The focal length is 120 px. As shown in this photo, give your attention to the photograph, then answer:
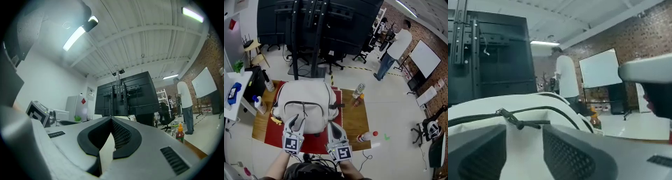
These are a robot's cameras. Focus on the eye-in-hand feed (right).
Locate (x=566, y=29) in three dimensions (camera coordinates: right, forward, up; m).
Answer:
(0.328, 4.362, 2.242)

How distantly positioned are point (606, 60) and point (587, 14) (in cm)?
159.6

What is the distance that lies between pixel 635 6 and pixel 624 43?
118.6 cm

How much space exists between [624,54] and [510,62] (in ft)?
12.81

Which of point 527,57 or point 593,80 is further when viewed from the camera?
point 593,80

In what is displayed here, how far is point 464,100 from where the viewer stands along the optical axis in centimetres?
58.4

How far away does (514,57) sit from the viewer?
2.823 feet

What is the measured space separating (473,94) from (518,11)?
2.87 m

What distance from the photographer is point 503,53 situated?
796 millimetres

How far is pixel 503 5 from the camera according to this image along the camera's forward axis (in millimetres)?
2014

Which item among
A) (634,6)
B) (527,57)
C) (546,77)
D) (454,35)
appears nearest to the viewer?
(454,35)

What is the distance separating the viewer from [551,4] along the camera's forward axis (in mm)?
2734

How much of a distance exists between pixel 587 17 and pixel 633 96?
113.11 inches

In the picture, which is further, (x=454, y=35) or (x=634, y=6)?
(x=634, y=6)

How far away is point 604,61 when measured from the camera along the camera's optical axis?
11.981ft

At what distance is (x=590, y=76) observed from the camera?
4025 millimetres

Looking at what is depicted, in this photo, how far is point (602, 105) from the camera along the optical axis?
4094 mm

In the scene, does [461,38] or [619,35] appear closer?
[461,38]

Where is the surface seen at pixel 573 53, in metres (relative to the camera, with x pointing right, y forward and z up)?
(0.587, 5.140, 1.520)

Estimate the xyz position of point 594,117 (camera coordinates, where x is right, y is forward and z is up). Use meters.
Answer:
(0.161, 0.604, -0.127)

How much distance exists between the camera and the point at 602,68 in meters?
3.71

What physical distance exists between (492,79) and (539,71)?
15.451 ft

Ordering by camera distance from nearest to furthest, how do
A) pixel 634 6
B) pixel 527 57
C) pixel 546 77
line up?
pixel 527 57, pixel 634 6, pixel 546 77
